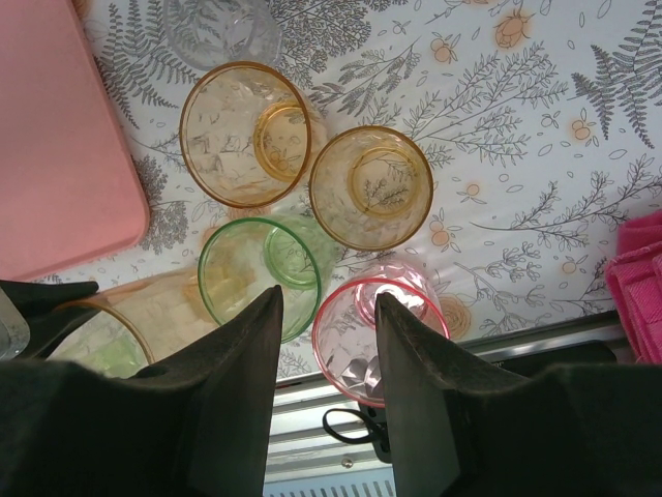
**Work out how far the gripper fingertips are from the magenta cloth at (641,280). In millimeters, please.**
203 millimetres

